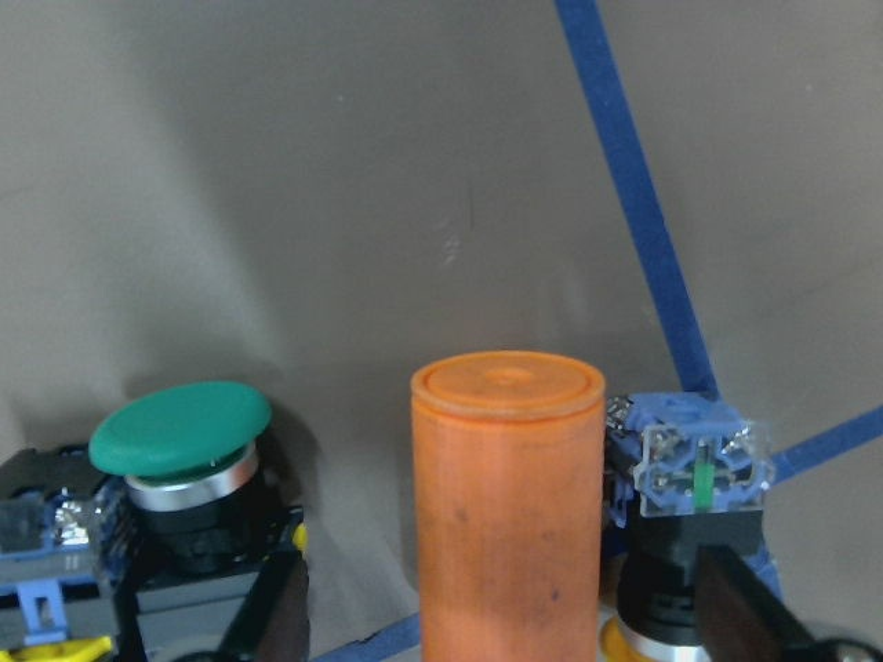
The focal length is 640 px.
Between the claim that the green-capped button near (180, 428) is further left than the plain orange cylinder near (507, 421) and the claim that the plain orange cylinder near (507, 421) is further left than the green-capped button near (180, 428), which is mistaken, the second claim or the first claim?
The second claim
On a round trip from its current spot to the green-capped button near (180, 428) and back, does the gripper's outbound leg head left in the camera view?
Yes
